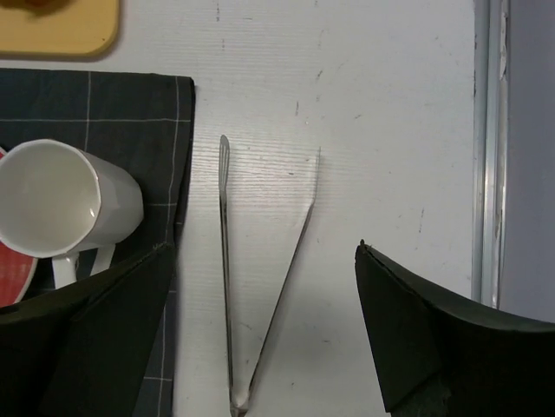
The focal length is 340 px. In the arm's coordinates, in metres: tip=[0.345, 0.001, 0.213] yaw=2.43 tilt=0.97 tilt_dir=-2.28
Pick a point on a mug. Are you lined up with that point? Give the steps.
Mug: pixel (68, 203)
Going straight down, the gripper lands at: (272, 246)
Error right in the image ≈ -0.174 m
Error up in the image ≈ 0.036 m
Image right, in the arm's axes = (cos(yaw), sin(yaw)) = (cos(2.43), sin(2.43)) = (-0.757, 0.653)
Image up, in the arm's axes = (-sin(yaw), cos(yaw)) = (-0.653, -0.757)
Move = error right × image right + error up × image up = -0.174 × (-0.757, 0.653) + 0.036 × (-0.653, -0.757) = (0.108, -0.141) m
Target = tip + move = (0.345, 0.001) + (0.108, -0.141) = (0.453, -0.140) m
Distance to move = √(0.108² + (-0.141)²) = 0.178 m
Lined up (within 0.02 m)? 0.178 ≥ 0.02, so no
